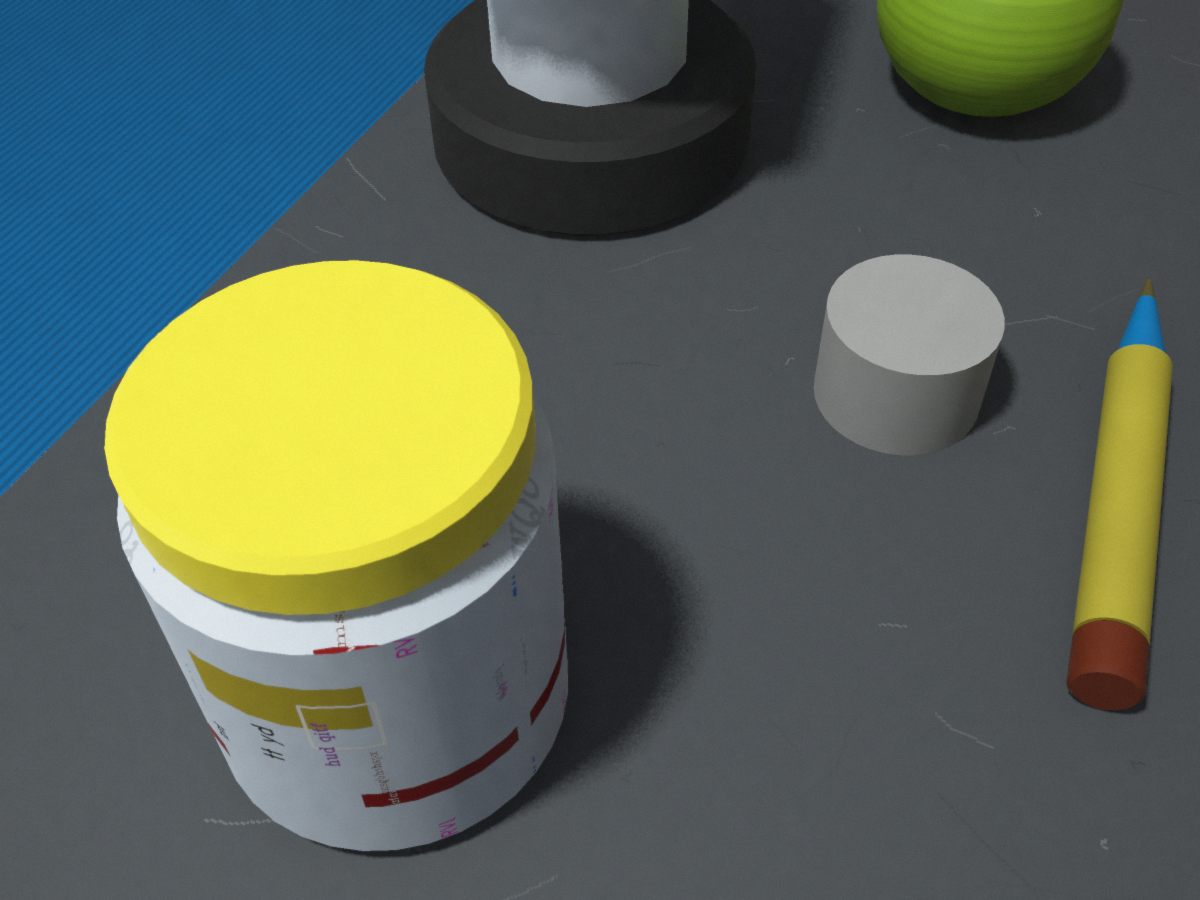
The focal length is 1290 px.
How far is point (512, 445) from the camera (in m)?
0.214
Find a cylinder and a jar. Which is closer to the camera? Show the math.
Cylinder: pixel (906, 353), depth ≈ 32.6 cm
Jar: pixel (351, 545), depth ≈ 20.0 cm
Comparison: 20.0 < 32.6
Answer: jar
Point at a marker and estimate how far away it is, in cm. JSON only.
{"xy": [1123, 520], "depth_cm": 30.9}
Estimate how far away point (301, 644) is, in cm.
21.0
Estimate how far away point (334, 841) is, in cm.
26.7
